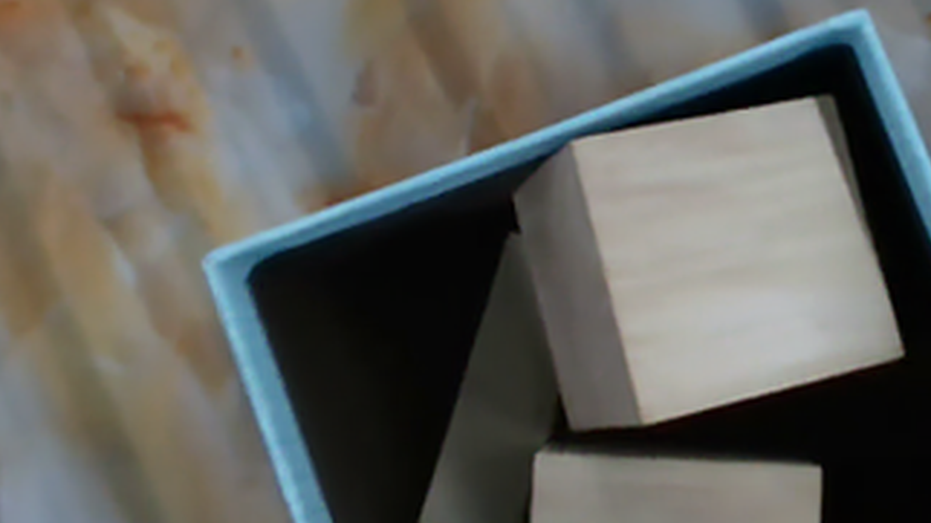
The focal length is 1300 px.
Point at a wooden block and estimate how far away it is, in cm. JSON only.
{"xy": [712, 299], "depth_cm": 26.6}
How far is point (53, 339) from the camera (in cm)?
33.7
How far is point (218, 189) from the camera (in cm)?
33.9
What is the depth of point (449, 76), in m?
0.339
